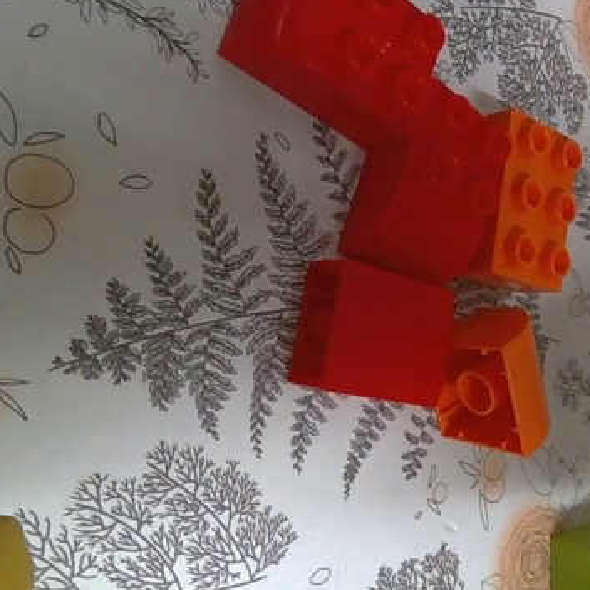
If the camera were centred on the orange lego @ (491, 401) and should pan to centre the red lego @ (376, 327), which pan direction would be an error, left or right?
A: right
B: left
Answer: A
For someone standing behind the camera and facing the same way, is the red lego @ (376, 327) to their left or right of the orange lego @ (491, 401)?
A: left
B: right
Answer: A
